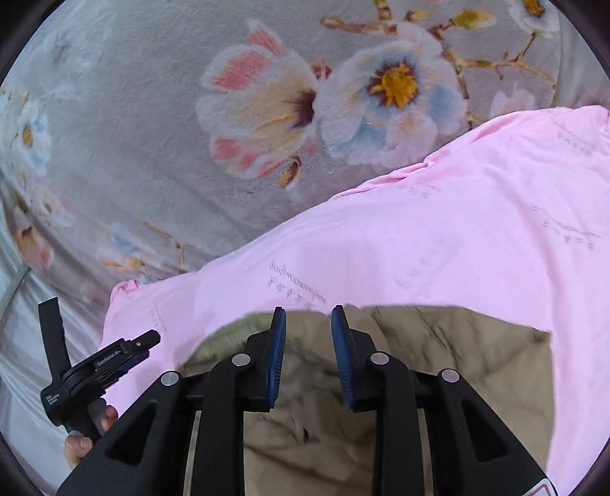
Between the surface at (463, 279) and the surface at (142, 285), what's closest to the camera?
the surface at (463, 279)
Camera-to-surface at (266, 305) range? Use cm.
about 29.8 centimeters
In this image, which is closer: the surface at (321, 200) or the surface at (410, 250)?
the surface at (410, 250)
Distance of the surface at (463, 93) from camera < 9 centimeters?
no
